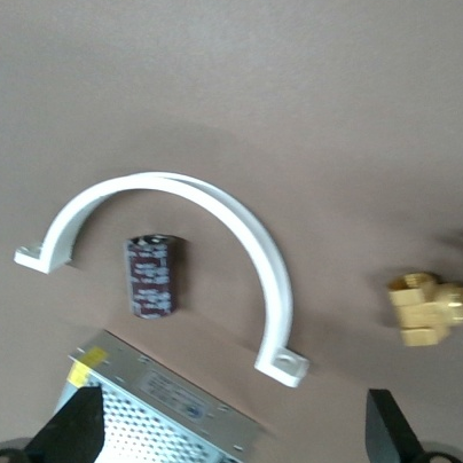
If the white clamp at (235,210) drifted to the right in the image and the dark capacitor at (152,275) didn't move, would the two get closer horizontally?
no
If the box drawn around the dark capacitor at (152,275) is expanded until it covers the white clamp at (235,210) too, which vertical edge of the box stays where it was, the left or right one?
left
